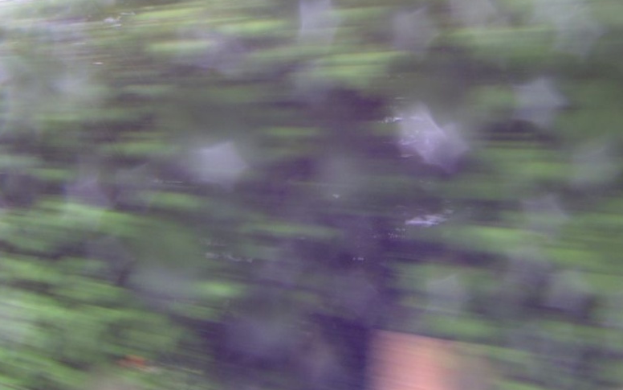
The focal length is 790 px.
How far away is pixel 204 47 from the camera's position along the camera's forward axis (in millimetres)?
3045

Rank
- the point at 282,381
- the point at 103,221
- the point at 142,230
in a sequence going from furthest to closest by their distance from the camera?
the point at 282,381 → the point at 142,230 → the point at 103,221

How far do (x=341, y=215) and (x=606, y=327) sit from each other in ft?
4.40

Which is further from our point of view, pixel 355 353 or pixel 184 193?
pixel 355 353

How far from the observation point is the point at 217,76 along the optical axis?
3.79 metres

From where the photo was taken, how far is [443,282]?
3.23 m

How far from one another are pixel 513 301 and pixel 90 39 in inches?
92.1

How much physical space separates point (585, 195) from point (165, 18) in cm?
168

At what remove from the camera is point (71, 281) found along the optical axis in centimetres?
402

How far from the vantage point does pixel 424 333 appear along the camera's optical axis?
13.4 feet

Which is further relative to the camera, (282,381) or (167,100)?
(282,381)

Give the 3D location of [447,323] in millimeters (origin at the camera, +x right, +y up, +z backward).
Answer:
(544, -490, -3098)

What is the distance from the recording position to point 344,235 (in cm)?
380

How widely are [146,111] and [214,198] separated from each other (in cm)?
50

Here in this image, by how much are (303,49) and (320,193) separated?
82cm

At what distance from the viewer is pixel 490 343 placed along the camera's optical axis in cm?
308

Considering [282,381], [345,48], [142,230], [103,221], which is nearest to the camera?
[345,48]

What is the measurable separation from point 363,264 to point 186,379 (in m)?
1.31

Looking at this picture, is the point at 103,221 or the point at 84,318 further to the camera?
the point at 84,318

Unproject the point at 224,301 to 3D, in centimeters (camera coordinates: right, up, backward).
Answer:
(-38, -45, -347)

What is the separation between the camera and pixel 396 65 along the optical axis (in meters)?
3.21

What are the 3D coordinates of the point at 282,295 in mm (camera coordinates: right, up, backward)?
(-132, -459, -3759)

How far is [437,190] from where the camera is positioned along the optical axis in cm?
349
